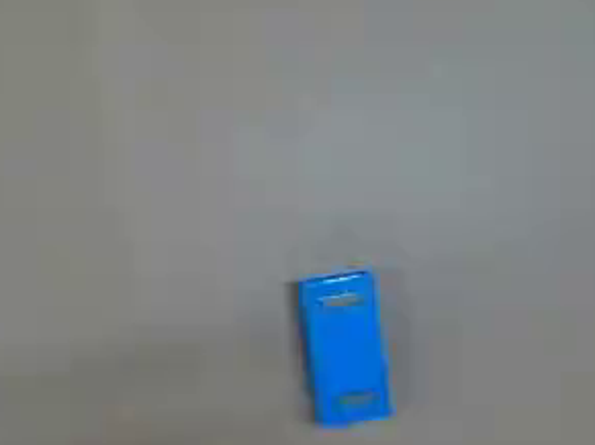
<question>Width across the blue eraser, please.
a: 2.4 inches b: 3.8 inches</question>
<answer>a</answer>
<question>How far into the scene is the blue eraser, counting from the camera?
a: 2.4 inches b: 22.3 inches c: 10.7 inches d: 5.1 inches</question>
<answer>b</answer>
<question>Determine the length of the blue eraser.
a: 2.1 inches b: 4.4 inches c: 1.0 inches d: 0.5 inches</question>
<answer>b</answer>
